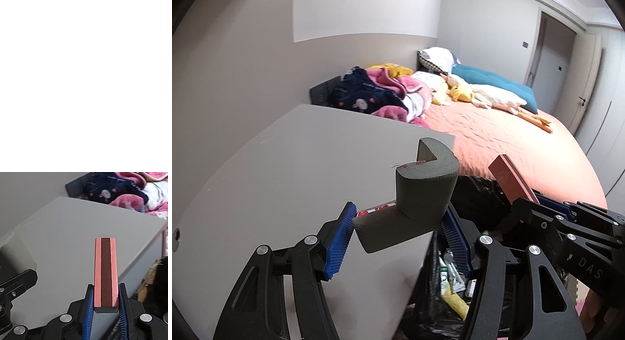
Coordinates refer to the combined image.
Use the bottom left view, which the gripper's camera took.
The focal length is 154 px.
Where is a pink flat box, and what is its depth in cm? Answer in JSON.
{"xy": [105, 270], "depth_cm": 12.2}
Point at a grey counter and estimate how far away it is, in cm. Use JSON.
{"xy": [81, 223], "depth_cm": 41.8}
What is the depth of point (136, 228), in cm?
34.4
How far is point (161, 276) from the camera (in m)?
0.403
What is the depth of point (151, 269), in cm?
37.0
